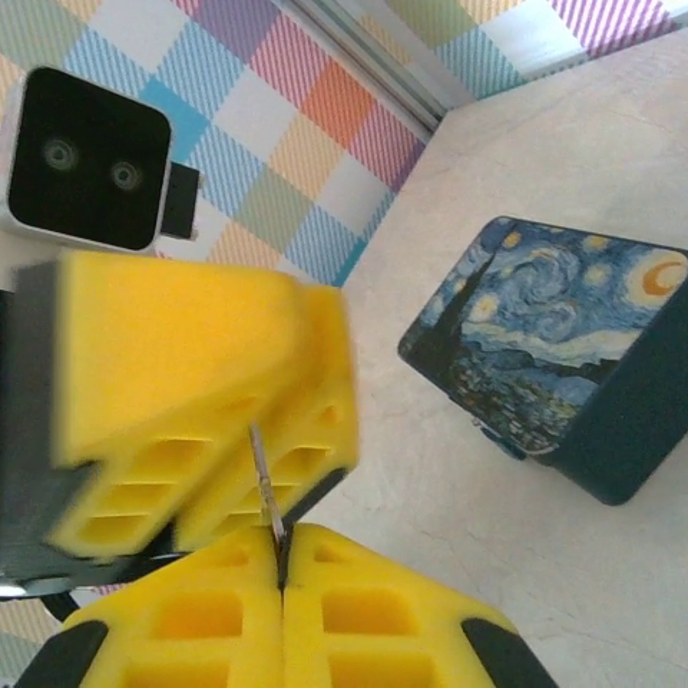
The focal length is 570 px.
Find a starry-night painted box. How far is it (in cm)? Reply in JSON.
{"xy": [586, 344], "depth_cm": 29.7}
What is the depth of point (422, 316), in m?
0.432
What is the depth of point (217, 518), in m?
0.109
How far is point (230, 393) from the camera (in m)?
0.078
